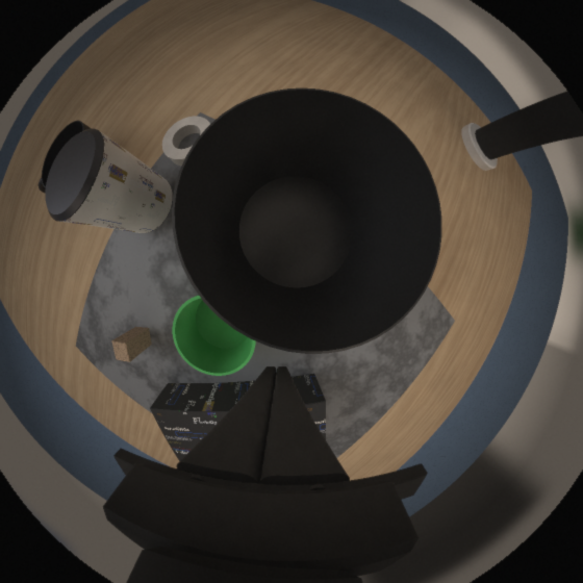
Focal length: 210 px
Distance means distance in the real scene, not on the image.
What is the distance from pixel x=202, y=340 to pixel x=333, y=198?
About 19.7 cm.
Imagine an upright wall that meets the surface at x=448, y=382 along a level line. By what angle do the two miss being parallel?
About 90 degrees.
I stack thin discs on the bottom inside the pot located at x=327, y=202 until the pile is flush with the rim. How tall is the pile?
About 10.5 cm.
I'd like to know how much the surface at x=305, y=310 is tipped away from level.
About 78 degrees.
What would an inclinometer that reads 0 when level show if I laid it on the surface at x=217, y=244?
About 79 degrees.
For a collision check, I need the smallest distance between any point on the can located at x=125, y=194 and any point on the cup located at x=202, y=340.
About 8.6 cm.
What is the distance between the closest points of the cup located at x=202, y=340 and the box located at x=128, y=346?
About 5.9 cm.
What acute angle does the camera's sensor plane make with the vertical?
About 79 degrees.
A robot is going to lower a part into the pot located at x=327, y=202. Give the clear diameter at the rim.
About 15.0 cm.
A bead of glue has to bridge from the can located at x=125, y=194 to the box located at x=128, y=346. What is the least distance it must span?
About 10.6 cm.
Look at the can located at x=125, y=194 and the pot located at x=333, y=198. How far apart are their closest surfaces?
About 5.8 cm.
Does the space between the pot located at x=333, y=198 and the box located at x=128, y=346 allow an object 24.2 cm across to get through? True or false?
False.
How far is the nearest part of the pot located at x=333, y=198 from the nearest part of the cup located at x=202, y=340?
About 1.2 cm.
